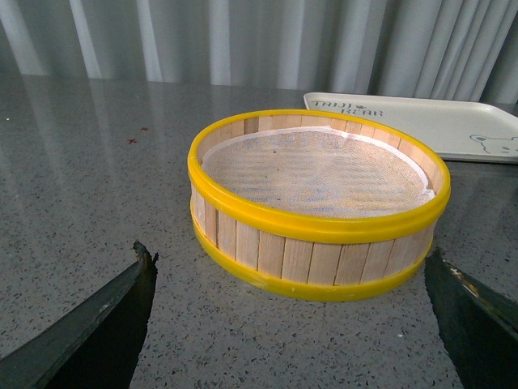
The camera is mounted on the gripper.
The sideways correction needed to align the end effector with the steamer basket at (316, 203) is 4.1 centimetres to the right.
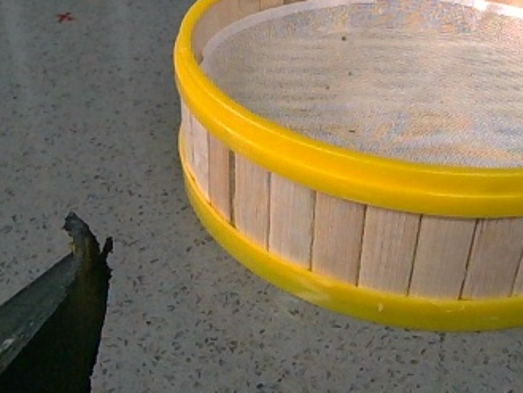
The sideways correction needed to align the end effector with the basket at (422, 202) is 2.6 centimetres to the right.
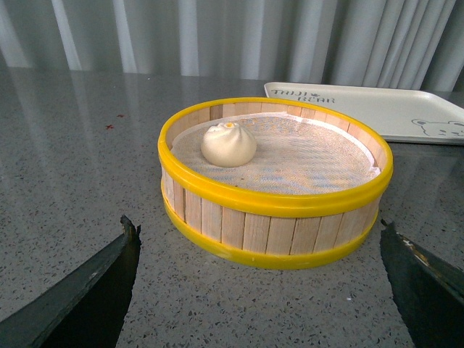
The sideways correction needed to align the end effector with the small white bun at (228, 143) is 1.1 centimetres to the left.
